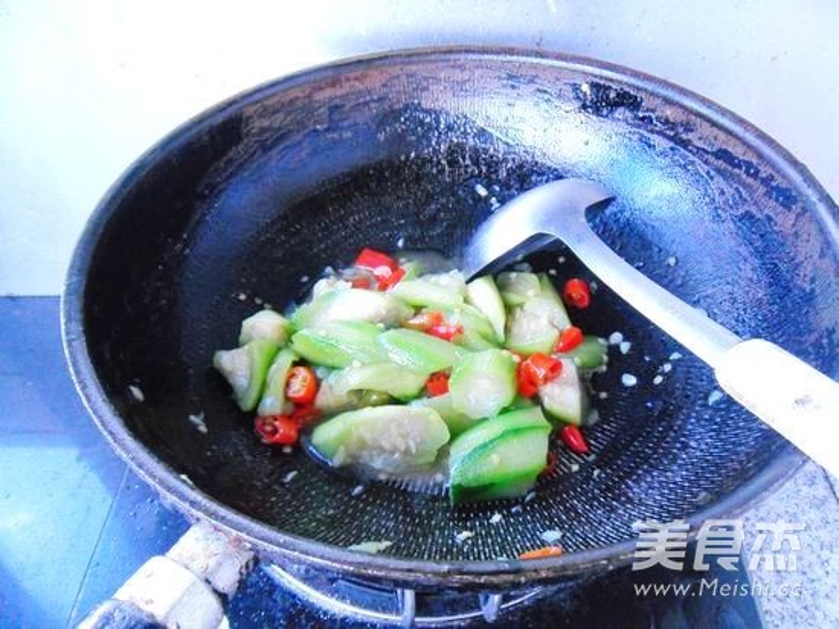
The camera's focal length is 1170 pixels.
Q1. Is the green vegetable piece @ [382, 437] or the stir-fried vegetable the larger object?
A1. The stir-fried vegetable, at its longest.

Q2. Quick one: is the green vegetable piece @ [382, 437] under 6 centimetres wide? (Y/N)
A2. Y

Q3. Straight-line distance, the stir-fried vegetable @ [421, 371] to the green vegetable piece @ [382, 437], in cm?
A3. It comes to 3.7 centimetres.

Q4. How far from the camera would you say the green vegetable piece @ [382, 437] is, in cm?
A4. Roughly 48.5 centimetres from the viewpoint.

